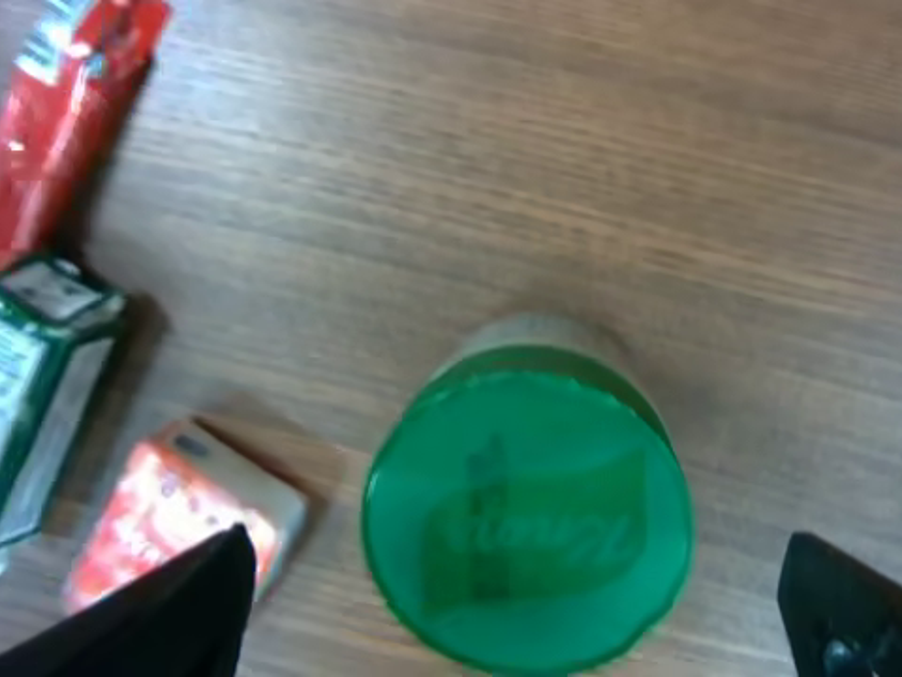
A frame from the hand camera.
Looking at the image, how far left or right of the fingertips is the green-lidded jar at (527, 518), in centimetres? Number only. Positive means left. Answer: -0.2
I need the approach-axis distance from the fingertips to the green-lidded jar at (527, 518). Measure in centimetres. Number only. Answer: 1.6
